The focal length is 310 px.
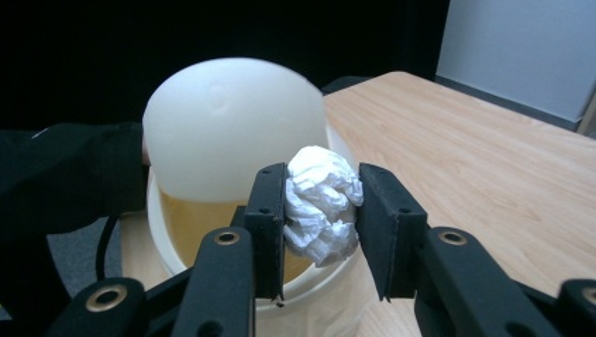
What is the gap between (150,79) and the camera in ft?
3.337

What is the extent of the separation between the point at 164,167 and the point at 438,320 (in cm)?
13.0

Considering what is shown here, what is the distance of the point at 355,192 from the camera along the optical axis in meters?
0.095

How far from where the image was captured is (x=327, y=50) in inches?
53.35

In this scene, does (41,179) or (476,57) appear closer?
(41,179)

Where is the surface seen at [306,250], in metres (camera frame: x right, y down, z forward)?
(0.003, 0.024, 0.091)

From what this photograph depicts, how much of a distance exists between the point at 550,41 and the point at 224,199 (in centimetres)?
152.6

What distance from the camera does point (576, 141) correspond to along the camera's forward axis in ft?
1.328

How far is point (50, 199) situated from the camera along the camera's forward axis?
0.963 ft

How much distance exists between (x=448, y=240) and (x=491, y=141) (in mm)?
435

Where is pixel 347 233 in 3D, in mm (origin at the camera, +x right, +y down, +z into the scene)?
(15, 20, 94)

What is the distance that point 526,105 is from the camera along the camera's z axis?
4.394ft

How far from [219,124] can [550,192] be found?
15.13 inches

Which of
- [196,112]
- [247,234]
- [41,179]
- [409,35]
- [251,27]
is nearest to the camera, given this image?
[247,234]

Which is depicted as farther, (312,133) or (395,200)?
(312,133)

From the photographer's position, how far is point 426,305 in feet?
0.233

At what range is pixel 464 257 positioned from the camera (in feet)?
0.204

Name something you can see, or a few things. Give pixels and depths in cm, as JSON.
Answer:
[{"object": "crumpled white paper wad", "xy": [321, 203], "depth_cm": 9.2}]
